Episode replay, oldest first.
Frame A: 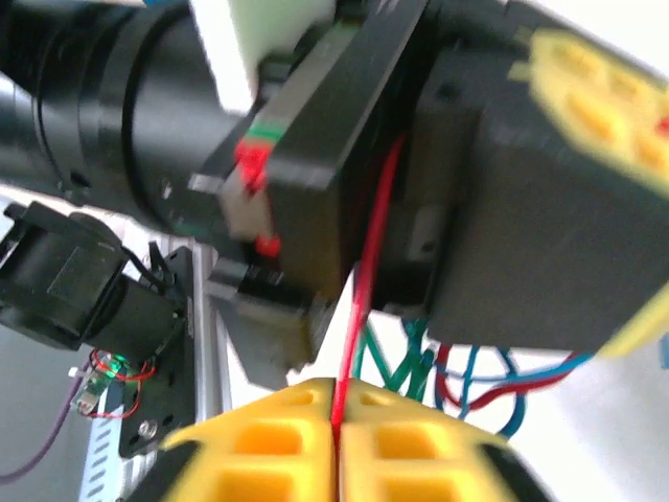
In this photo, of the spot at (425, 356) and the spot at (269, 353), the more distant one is the spot at (425, 356).
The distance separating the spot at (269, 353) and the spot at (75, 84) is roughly seven centimetres.
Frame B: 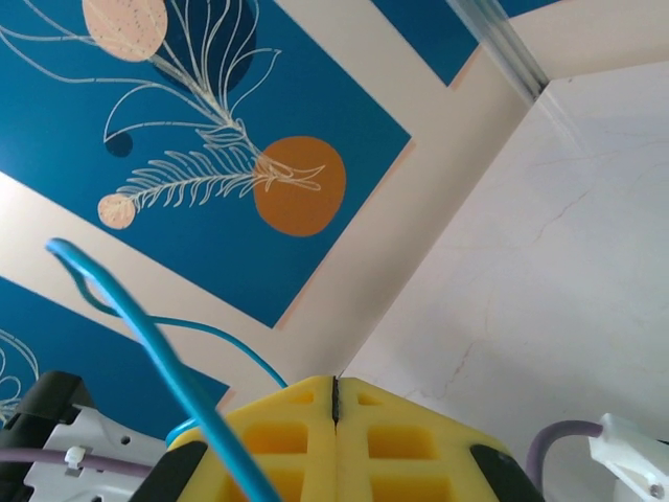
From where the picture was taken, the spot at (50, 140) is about fifty-three centimetres away.
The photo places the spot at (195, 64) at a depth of fifty-seven centimetres.
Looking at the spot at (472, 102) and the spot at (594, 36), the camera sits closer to the spot at (594, 36).
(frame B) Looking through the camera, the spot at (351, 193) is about seventy centimetres away.
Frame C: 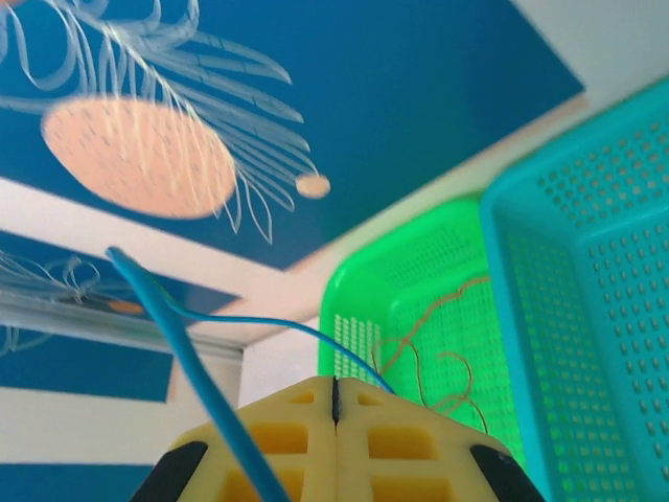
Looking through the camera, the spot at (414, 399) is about forty-nine centimetres away.
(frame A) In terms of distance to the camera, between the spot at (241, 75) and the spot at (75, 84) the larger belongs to the spot at (75, 84).
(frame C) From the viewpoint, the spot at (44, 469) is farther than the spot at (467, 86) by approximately thirty-five centimetres.
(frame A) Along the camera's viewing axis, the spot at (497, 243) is seven centimetres out.
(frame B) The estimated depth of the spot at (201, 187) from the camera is sixty-one centimetres.
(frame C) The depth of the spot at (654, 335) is thirty-three centimetres.
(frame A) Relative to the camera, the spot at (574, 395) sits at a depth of nineteen centimetres.
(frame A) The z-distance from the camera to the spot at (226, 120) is eight centimetres.
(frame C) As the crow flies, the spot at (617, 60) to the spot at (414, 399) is thirty-nine centimetres.
